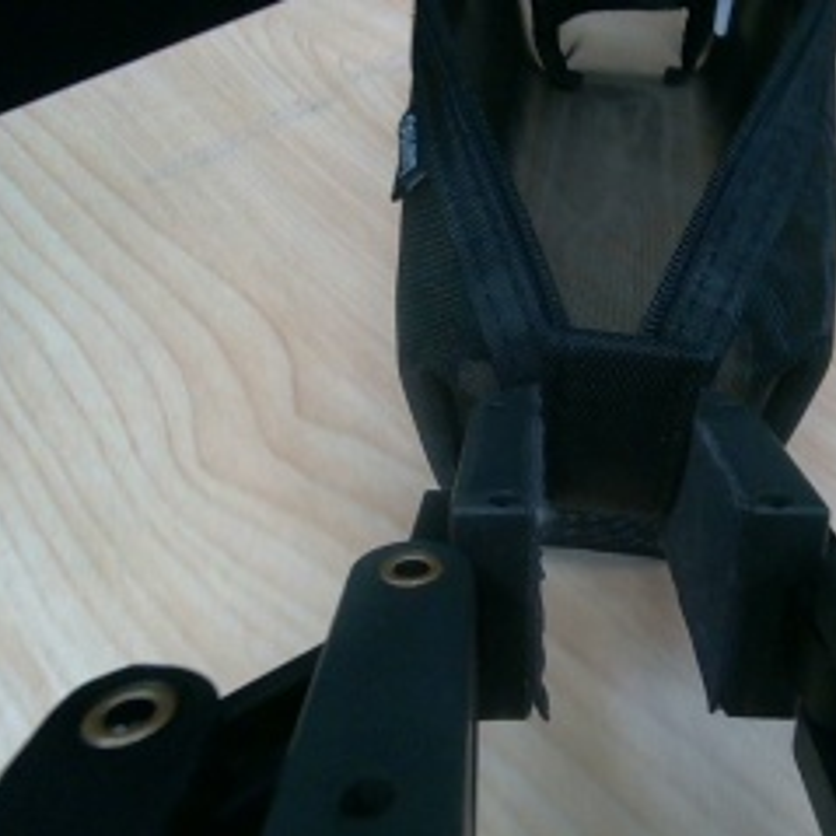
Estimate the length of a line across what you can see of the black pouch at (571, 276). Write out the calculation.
Physical size ≈ 6.4 cm
Edge pixels: (400, 276), (834, 276)
Size in pixels = 834 - 400 = 434 px
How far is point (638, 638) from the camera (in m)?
0.15
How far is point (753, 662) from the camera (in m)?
0.08
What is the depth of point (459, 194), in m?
0.11
